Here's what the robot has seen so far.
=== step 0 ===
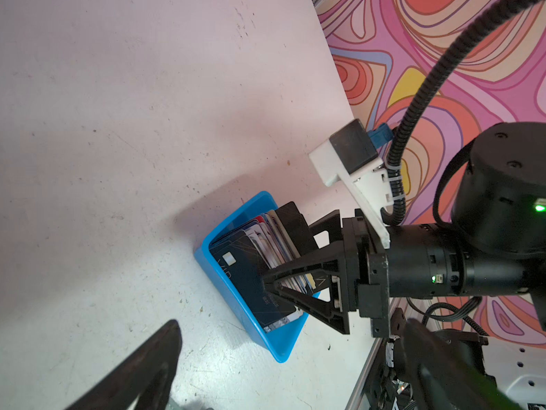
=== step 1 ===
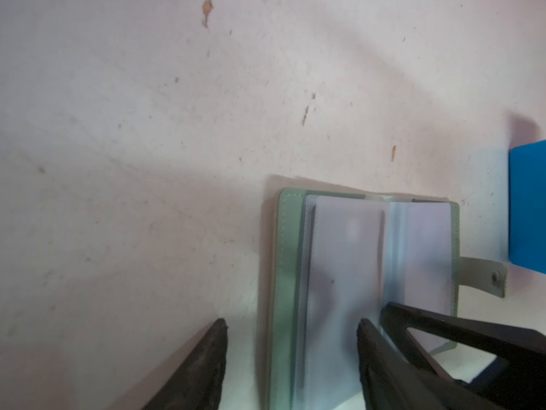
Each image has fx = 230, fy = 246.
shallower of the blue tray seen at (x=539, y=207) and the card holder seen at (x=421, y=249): The card holder
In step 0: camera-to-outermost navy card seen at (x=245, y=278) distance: 0.22 metres
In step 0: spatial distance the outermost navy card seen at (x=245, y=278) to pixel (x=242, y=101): 0.22 metres
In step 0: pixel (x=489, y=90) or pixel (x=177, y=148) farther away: Pixel (x=489, y=90)
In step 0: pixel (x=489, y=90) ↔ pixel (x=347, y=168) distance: 0.53 metres
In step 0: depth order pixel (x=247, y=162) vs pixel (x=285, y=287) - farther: Pixel (x=247, y=162)
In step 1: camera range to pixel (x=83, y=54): 0.08 metres
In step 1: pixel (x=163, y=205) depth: 0.09 metres
